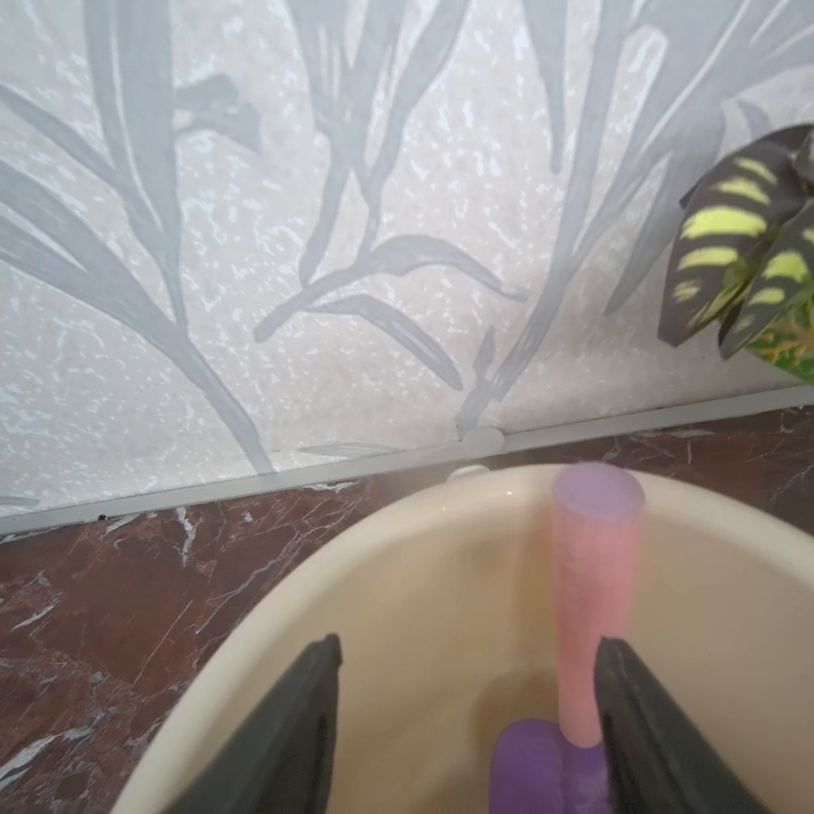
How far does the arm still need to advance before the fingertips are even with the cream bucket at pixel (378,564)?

It's 4.8 centimeters.

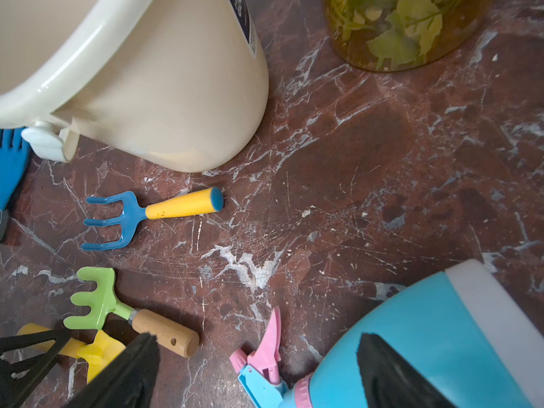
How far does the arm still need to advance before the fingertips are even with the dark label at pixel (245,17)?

It's 16.9 centimeters.

